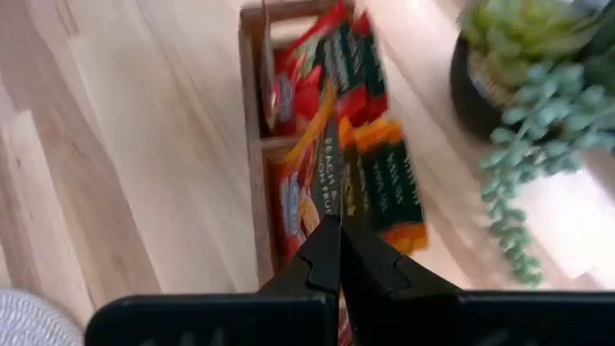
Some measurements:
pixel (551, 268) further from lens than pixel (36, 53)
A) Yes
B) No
B
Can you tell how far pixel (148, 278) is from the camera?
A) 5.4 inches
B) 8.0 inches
B
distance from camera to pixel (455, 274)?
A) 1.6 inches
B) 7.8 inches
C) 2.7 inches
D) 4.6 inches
B
